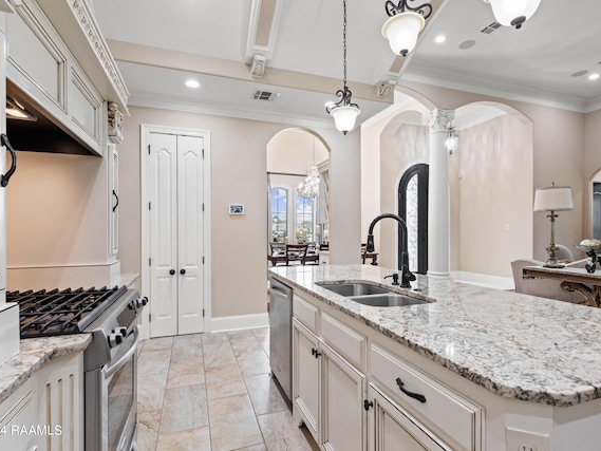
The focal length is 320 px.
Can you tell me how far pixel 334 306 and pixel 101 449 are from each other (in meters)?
1.07

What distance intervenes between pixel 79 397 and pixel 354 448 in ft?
3.59

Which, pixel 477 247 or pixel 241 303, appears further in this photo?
pixel 477 247

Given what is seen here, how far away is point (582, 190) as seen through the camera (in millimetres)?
6038

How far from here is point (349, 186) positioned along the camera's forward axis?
15.3ft

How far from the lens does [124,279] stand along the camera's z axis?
2.61 m

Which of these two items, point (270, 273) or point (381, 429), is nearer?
point (381, 429)

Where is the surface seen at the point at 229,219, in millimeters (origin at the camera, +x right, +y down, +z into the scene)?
(-923, -84, 4206)

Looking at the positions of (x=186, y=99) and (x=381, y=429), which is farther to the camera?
(x=186, y=99)

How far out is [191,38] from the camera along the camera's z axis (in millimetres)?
3175

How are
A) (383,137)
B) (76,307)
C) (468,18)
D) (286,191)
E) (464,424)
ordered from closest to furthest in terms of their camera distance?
(464,424)
(76,307)
(468,18)
(383,137)
(286,191)

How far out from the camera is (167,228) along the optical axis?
393 centimetres

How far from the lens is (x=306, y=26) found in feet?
10.5

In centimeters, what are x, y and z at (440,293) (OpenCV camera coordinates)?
(78, 37, 175)

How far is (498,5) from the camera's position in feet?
5.20

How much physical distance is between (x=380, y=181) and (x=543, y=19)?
12.6 feet

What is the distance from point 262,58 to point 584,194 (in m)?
6.58

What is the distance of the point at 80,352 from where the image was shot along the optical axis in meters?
1.15

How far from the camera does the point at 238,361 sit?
10.5ft

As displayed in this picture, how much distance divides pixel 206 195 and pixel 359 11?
2.64 m

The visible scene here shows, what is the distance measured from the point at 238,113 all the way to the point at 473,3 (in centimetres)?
290

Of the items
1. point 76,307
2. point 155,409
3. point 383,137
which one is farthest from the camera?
point 383,137

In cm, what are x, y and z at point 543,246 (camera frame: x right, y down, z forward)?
(448, 39, 581)
